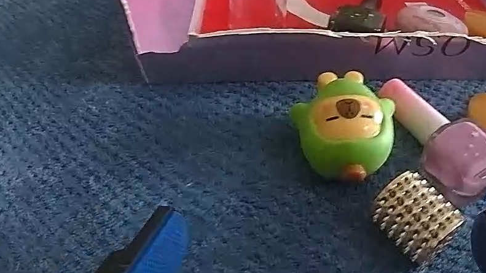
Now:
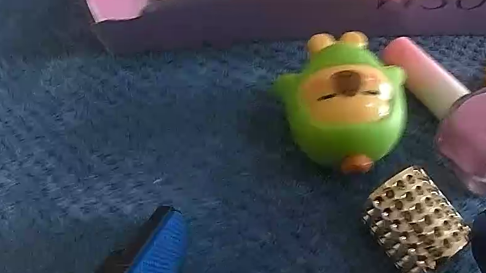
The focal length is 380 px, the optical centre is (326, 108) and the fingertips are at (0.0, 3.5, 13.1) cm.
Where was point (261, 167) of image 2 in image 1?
[277, 177]
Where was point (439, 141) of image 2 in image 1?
[424, 161]
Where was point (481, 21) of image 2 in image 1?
[464, 65]
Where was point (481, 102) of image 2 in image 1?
[460, 129]
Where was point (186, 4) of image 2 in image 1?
[217, 43]
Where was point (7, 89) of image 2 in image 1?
[50, 104]
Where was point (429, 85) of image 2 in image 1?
[415, 116]
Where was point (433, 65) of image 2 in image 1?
[420, 100]
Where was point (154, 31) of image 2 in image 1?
[190, 64]
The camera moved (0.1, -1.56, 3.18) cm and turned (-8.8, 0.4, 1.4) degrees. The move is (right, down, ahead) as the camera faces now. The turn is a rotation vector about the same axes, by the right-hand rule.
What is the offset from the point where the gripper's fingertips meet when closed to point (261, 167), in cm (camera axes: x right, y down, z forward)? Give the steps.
Same point in image 1: (277, 177)
Lens distortion: small
Without the rotation = (277, 177) rotated by (8.8, -0.4, -1.4) degrees = (276, 119)
Disparity in y = 119 - 167 = -48 px
Pixels from centre = 119 - 108 = 11 px
Depth = (focal length · move down - pixels from centre · move ahead) / disparity = (380 · (-1.56) - 11 · 3.18) / (-48) = (-592.8 - 34.98) / (-48) = -627.78 / (-48) = 13.1 cm
Right of the camera = (x - centre x) · depth / focal length = (261 - 326) · 13.1 / 380 = -2.2 cm
Down from the camera = (y - centre y) · depth / focal length = (167 - 108) · 13.1 / 380 = 2.0 cm
From the fingertips = (right, down, depth) - fingertips = (-2.2, 2.0, 13.1) - (0.0, 3.5, 13.1) = (-2.2, -1.5, 0.0) cm
Between the fingers? maybe
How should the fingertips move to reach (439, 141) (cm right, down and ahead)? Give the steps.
Same point in image 1: (424, 161)
Lens distortion: small
Without the rotation = (424, 161) rotated by (8.8, -0.4, -1.4) degrees = (421, 100)
Disparity in y = 100 - 141 = -41 px
Pixels from centre = 100 - 108 = -8 px
Depth = (focal length · move down - pixels from centre · move ahead) / disparity = (380 · (-1.56) - (-8) · 3.18) / (-41) = (-592.8 - (-25.44)) / (-41) = -567.36 / (-41) = 13.8 cm
Right of the camera ≈ 4.3 cm
Down from the camera ≈ 1.3 cm
From the fingertips = (right, down, depth) - fingertips = (4.3, 1.3, 13.8) - (0.0, 3.5, 13.1) = (4.3, -2.2, 0.7) cm
Between the fingers? no
